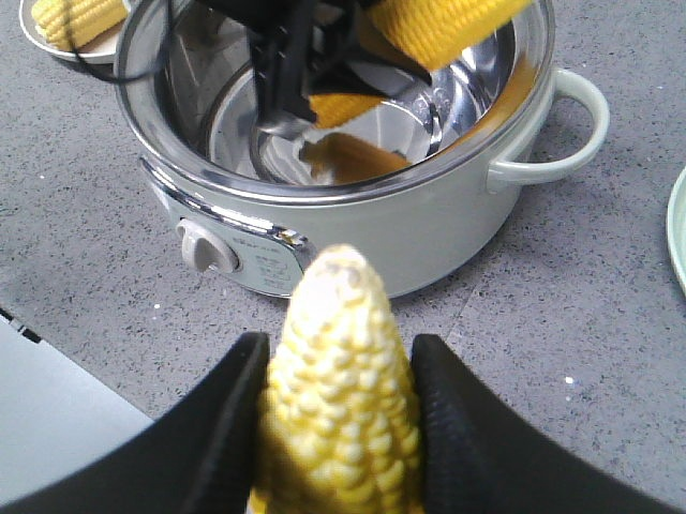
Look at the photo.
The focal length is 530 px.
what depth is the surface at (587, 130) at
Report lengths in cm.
39.4 cm.
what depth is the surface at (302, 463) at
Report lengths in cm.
9.0 cm.
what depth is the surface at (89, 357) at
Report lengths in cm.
35.6 cm.
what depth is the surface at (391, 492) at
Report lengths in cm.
9.2 cm.
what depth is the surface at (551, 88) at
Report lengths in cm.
26.4 cm.
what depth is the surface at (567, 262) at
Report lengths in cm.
34.8 cm.
